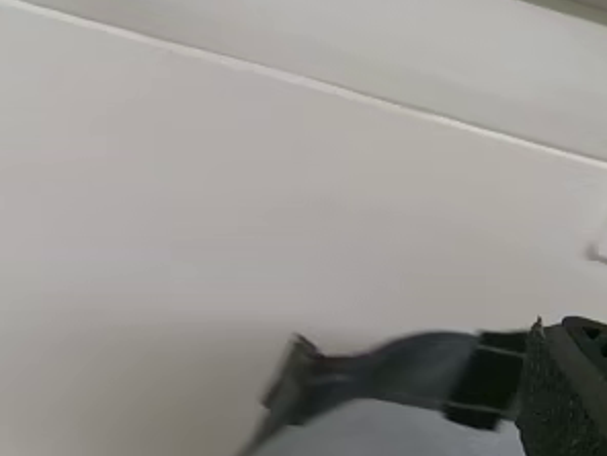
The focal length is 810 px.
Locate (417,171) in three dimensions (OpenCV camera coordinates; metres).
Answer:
(0.058, -0.028, 0.412)

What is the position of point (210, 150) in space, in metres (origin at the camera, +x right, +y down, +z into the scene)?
(-0.047, -0.038, 0.414)

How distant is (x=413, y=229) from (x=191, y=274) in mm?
129

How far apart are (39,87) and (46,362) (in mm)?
198

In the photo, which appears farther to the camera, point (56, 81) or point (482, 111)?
point (482, 111)

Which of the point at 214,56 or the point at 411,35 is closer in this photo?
the point at 214,56

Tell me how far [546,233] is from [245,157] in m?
0.16

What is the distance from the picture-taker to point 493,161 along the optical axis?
405 millimetres

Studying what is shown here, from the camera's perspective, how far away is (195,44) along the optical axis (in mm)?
554

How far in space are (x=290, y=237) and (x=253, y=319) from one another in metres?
0.07

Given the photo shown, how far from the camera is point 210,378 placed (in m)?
0.51

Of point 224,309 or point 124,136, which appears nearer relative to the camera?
point 124,136

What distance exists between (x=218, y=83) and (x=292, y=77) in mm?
35

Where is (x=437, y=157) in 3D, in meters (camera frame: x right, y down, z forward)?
(0.067, -0.035, 0.407)

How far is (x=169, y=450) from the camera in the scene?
1.838 ft

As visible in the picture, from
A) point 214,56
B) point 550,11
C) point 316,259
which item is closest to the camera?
point 214,56

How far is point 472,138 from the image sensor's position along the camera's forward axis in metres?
0.40

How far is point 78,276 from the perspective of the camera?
1.543 ft

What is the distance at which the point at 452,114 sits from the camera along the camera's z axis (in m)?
0.57

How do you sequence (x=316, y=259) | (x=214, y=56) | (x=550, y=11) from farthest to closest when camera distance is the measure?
(x=550, y=11)
(x=316, y=259)
(x=214, y=56)

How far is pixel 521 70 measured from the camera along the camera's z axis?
554 mm

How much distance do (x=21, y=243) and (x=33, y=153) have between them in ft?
0.21

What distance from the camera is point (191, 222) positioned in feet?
1.45
